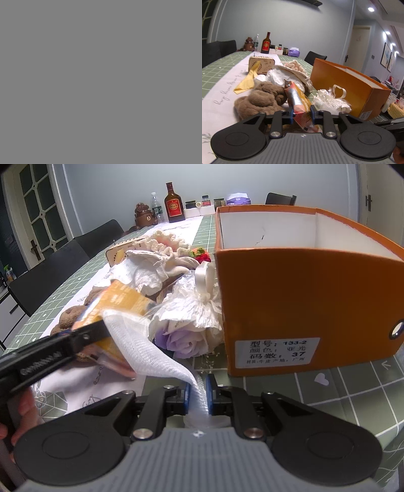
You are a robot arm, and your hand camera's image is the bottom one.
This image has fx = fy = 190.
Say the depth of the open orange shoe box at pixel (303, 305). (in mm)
109 millimeters
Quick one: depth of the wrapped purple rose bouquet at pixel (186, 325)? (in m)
0.148 meters
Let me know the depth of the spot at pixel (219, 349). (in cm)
19.7 centimeters
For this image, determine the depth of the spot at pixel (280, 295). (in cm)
10.6 centimeters
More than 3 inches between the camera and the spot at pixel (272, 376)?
Yes
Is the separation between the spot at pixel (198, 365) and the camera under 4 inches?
No
